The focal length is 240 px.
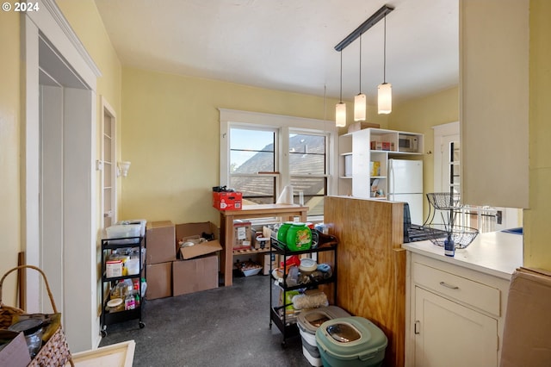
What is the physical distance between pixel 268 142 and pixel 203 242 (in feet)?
5.79

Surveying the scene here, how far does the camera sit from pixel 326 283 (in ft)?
6.32

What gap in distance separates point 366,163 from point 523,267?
9.51 ft

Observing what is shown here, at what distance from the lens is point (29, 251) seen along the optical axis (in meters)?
0.97

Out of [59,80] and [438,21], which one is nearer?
[59,80]

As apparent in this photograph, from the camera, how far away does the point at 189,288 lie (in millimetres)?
2725

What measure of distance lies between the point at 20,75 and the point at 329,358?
192 cm

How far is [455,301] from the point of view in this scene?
4.03 feet

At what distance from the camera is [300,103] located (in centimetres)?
390

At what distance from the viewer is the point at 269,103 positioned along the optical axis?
3.69 meters

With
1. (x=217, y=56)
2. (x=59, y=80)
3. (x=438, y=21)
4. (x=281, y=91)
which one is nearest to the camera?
(x=59, y=80)

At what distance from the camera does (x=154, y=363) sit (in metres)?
1.68

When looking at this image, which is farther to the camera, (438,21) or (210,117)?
(210,117)

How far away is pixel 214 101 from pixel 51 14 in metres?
2.26

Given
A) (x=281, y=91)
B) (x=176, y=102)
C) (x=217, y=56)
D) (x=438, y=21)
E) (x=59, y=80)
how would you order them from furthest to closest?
(x=281, y=91) > (x=176, y=102) > (x=217, y=56) > (x=438, y=21) > (x=59, y=80)

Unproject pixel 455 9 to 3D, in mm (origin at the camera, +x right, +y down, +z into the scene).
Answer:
(1408, -1368, 1920)

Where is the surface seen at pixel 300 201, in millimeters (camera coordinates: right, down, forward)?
(366, 254, 3525)

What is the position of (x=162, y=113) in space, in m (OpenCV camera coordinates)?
(-1.44, -0.89, 3.11)

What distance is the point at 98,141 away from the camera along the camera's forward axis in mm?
1961

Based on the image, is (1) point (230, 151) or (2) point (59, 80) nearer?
(2) point (59, 80)

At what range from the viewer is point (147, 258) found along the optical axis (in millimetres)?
2605

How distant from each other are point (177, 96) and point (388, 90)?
8.23ft

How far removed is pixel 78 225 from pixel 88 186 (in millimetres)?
280
